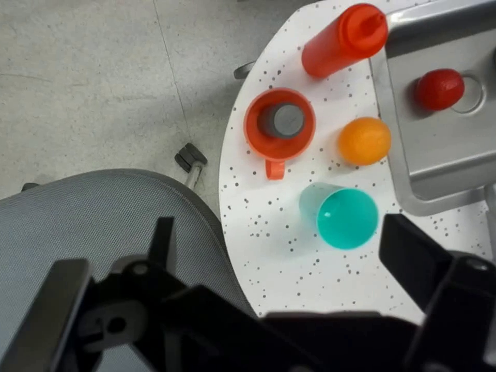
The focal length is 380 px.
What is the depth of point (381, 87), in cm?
33.9
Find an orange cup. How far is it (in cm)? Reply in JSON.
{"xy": [278, 149], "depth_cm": 30.9}
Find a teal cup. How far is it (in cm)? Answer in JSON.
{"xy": [346, 218], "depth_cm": 29.4}
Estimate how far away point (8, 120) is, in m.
0.89
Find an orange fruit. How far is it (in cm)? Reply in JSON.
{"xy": [364, 141], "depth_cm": 31.2}
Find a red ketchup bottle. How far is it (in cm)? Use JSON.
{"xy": [340, 41], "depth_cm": 25.2}
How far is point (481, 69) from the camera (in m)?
0.41
